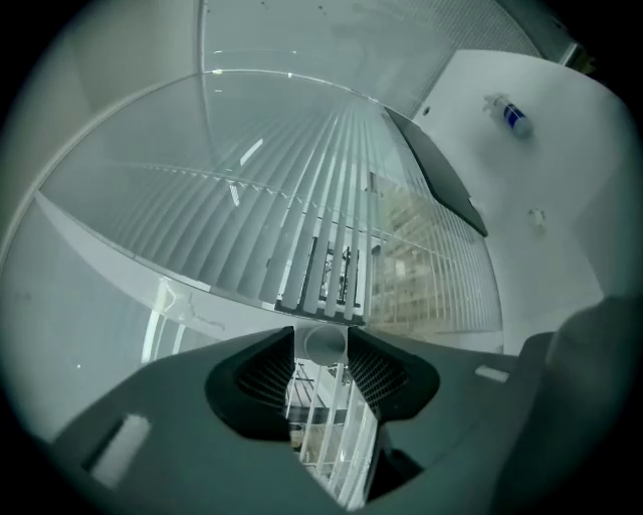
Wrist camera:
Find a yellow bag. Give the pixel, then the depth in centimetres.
No yellow bag in view, so I can't say.
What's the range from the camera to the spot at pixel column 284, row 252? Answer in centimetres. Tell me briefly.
Roughly 17 cm.
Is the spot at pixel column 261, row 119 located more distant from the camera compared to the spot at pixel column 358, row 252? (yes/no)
Yes.
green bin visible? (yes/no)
No.
